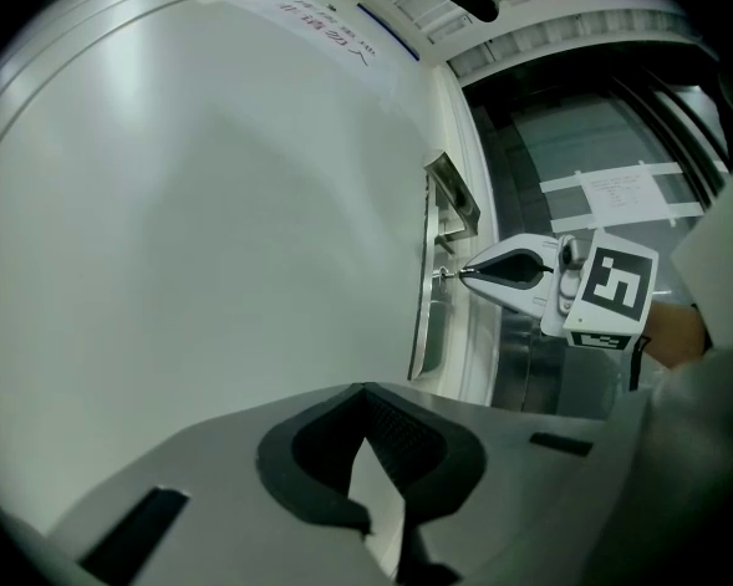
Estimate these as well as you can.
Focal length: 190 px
estimated depth of the handle at (453,199)	18.1 centimeters
the plate at (424,324) z-depth	21.4 centimeters
the surface at (310,329) compared to the key at (444,274), nearer	the surface at (310,329)
the surface at (299,251) depth value	12.5 centimeters
